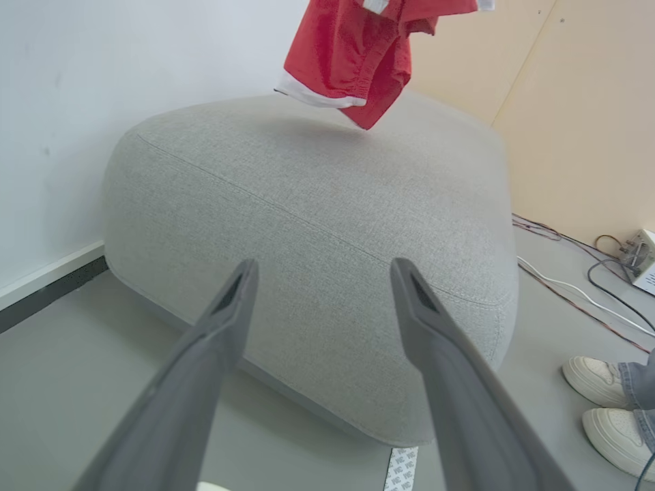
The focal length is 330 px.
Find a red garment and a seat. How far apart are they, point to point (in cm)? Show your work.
Red garment: pixel (353, 47), depth ≈ 40.7 cm
Seat: pixel (307, 204), depth ≈ 37.5 cm
Gap across the image ≈ 21.0 cm
Depth gap = 40.7 - 37.5 = 3.2 cm
Total distance = √(gap across the image² + depth gap²) = √(21.0² + 3.2²) = 21.2 cm
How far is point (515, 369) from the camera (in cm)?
70.3
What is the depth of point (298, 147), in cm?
43.7
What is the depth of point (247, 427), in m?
0.48
